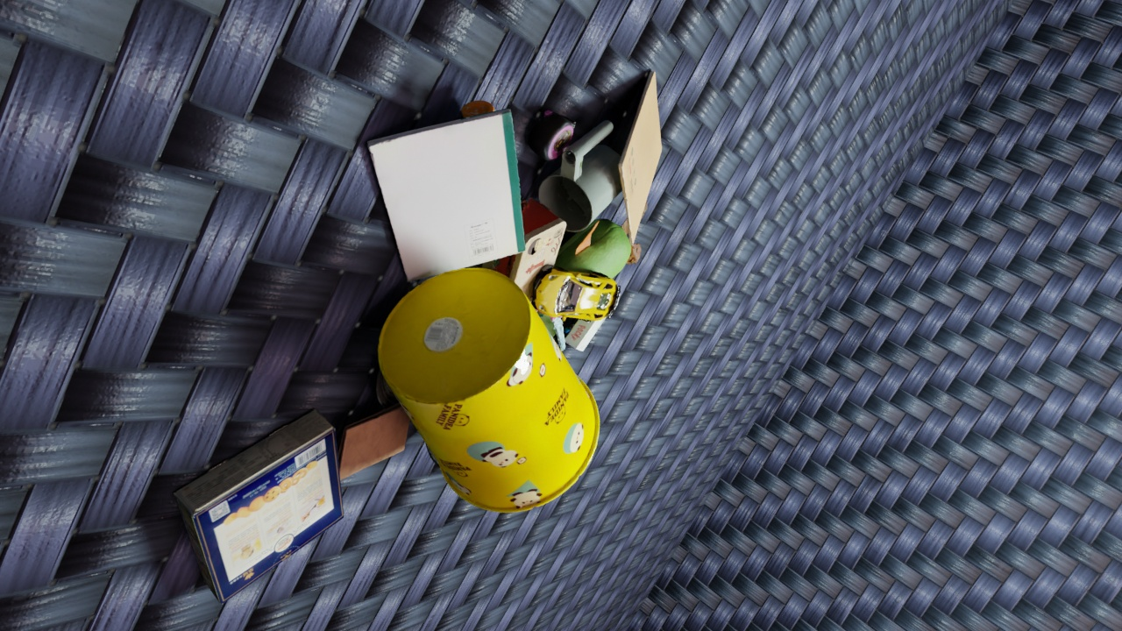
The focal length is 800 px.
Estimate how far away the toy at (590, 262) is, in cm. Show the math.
Endpoints: (621, 226), (545, 324)
Real size: about 18.6 cm
Apparent size = sqrt((621 - 545)^2 + (324 - 226)^2) = 124 px
Depth = focal length * real size / apparent size = 800 * 18.6 / 124 = 120.0 cm
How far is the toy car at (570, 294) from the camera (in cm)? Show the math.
Endpoints: (533, 290), (617, 301)
Real size: about 11.7 cm
Apparent size = sqrt((617 - 533)^2 + (301 - 290)^2) = 85 px
Depth = focal length * real size / apparent size = 800 * 11.7 / 85 = 110.1 cm
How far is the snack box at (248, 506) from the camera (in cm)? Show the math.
Endpoints: (192, 545), (337, 449)
Real size: about 20.6 cm
Apparent size = sqrt((337 - 192)^2 + (545 - 449)^2) = 174 px
Depth = focal length * real size / apparent size = 800 * 20.6 / 174 = 94.7 cm
